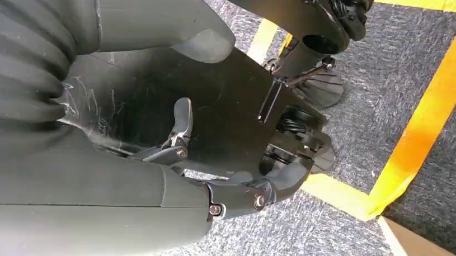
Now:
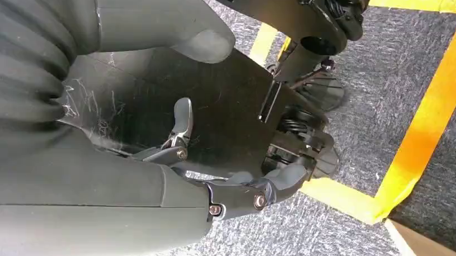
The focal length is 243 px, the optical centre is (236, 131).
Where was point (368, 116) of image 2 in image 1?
[367, 114]
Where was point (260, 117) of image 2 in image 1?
[259, 117]
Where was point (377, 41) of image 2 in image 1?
[379, 38]
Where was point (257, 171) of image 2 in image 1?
[255, 170]
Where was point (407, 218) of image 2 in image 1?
[399, 216]
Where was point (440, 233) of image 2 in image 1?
[431, 231]
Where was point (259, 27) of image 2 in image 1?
[260, 20]
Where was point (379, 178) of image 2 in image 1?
[375, 175]
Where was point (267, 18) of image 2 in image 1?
[268, 15]
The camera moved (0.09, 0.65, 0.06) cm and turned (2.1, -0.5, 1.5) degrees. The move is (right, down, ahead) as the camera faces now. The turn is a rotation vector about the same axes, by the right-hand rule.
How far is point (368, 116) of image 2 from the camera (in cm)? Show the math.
Same point in image 1: (367, 114)
Lens distortion: small
Corrected for the turn = (367, 114) rotated by (-2.1, 0.5, -1.5) degrees = (369, 119)
Parallax in y = 119 - 116 = 3 px, too small to triangulate
Estimated depth ≈ 47.4 cm
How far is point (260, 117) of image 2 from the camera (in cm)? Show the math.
Same point in image 1: (259, 117)
Lens distortion: small
Corrected for the turn = (259, 117) rotated by (-2.1, 0.5, -1.5) degrees = (261, 125)
Parallax in y = 125 - 117 = 8 px, too small to triangulate
Estimated depth ≈ 18.8 cm
